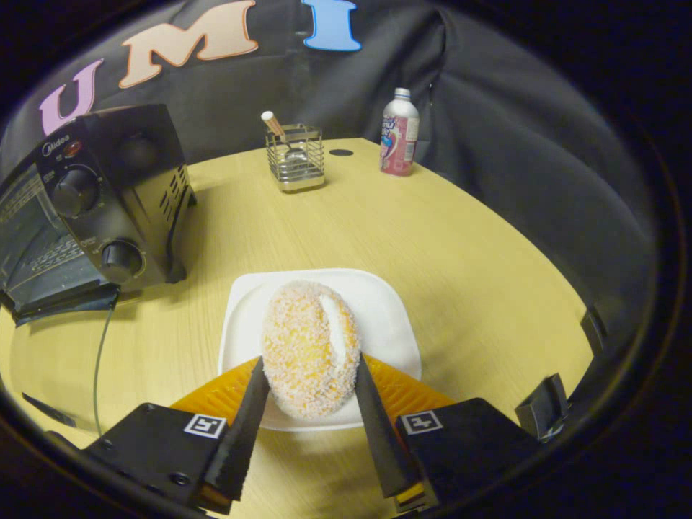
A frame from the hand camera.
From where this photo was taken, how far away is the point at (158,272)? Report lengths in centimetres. Roughly 15.6 centimetres.
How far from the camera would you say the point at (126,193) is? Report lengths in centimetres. Roughly 10.3 centimetres.
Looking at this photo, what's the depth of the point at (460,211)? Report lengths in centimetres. Roughly 32.2 centimetres.
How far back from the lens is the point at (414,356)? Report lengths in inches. Roughly 6.3 inches.
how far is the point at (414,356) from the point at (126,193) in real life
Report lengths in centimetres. Roughly 25.2 centimetres.
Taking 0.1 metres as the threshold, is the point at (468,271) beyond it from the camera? Yes.
